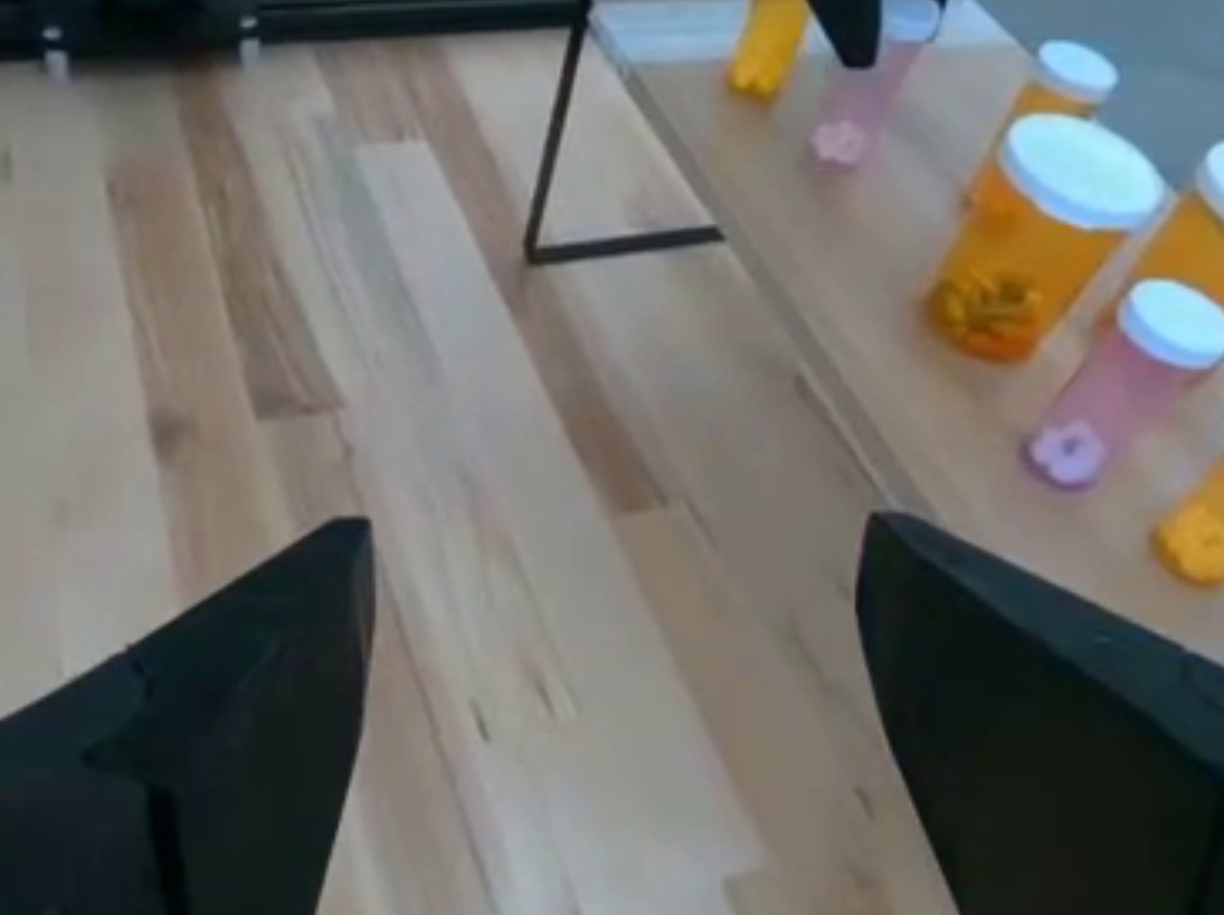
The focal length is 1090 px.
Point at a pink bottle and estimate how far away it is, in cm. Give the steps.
Location: (1172, 333)
Edge pixels: (1030, 470), (1203, 297)
Apparent size = sqrt((1203 - 1030)^2 + (470 - 297)^2) = 245 px
Real size: about 6.6 cm
Depth = focal length * real size / apparent size = 1090 * 6.6 / 245 = 29.4 cm
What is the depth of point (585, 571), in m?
0.44
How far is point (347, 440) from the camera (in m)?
0.47
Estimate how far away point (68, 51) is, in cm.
59.5
